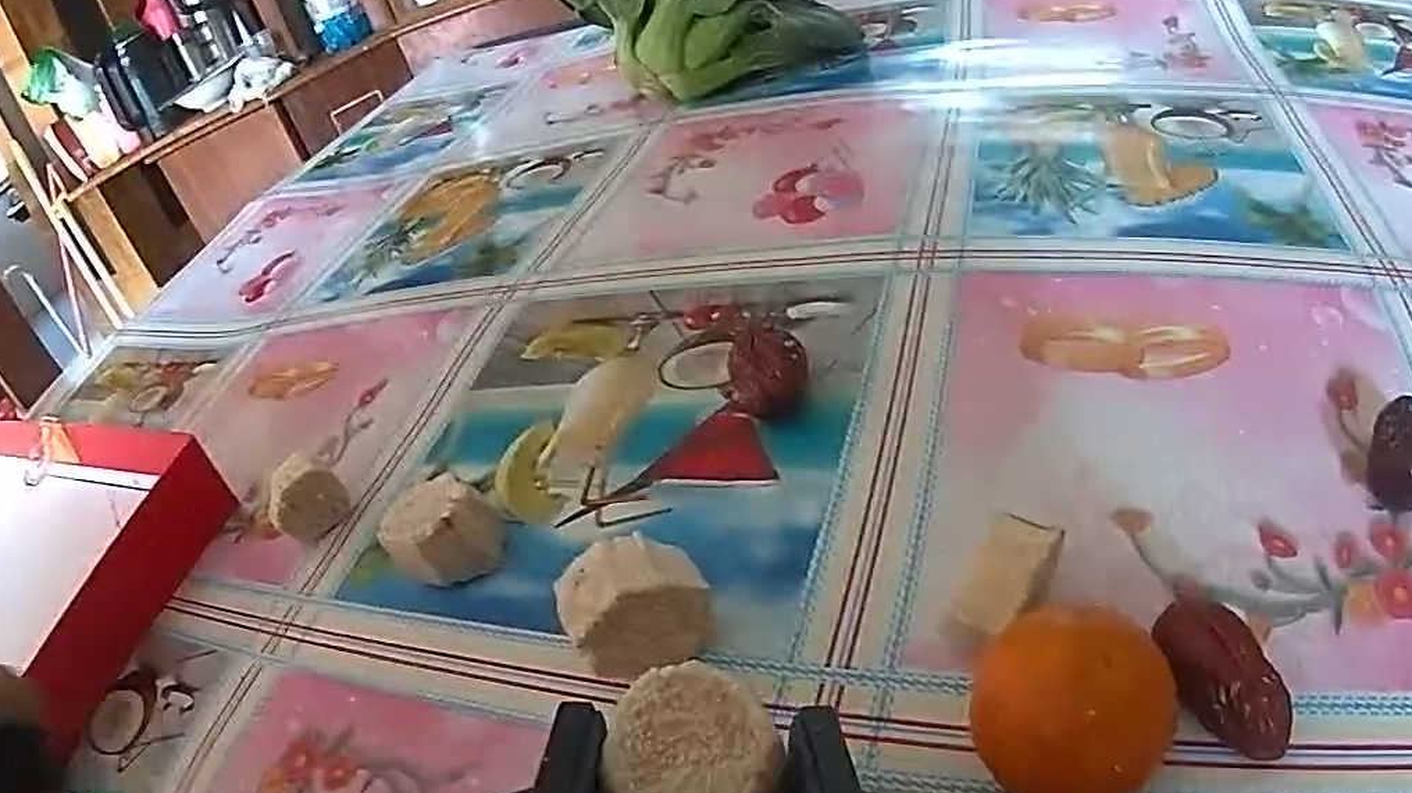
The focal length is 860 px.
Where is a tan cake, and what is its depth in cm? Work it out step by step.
Location: (694, 756)
Edges: (602, 774), (783, 774)
Apparent size = 783 - 602 = 181 px
Physical size: about 2.3 cm
Distance = focal length * physical size / apparent size = 860 * 2.3 / 181 = 10.9 cm
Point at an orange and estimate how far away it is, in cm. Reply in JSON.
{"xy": [1072, 693], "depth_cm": 11.0}
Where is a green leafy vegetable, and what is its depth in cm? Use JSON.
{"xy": [687, 3], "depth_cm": 35.8}
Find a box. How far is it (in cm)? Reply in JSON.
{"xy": [29, 549], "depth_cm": 27.3}
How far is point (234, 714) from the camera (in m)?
0.188
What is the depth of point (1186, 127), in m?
0.262
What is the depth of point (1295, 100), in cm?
26.1
